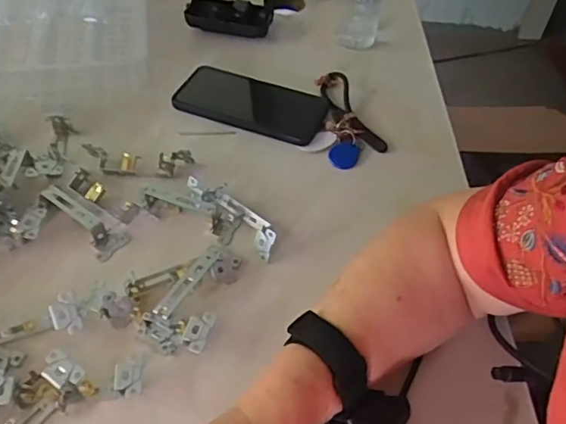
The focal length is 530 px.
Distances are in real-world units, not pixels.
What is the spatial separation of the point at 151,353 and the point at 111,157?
229 mm

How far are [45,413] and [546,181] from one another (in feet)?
1.249

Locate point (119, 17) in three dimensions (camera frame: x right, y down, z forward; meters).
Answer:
(-0.191, -0.228, 0.632)

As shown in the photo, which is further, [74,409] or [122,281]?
[122,281]

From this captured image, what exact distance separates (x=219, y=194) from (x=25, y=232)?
6.74 inches

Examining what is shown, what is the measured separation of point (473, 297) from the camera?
1.356ft

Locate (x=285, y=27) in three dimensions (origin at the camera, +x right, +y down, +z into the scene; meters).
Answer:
(0.003, -0.255, 0.734)

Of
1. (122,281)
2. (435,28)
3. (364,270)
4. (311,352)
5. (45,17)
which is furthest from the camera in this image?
(435,28)

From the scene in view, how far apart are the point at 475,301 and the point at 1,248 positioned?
407 millimetres

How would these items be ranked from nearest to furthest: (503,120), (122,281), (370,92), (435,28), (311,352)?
(311,352), (122,281), (370,92), (503,120), (435,28)

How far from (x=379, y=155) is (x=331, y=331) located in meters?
0.280

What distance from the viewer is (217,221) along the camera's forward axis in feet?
1.657

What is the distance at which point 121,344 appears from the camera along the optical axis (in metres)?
0.426

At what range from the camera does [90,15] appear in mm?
588

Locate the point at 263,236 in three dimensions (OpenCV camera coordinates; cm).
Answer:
(-1.7, 2.2, 46.9)

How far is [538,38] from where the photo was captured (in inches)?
92.88

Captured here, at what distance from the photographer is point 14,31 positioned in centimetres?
57.9

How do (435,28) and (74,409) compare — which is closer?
(74,409)

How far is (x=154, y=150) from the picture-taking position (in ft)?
1.930

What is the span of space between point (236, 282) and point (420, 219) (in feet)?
0.550

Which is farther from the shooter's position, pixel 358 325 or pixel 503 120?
pixel 503 120

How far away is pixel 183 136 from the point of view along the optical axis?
0.588m

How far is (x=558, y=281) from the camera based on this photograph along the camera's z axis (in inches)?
12.73
